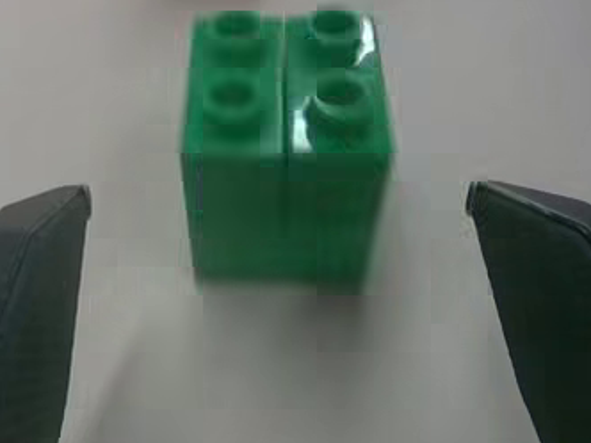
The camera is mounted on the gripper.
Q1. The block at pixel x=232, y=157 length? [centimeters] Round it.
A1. Approx. 4 cm.

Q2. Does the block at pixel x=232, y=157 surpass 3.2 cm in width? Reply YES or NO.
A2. NO.

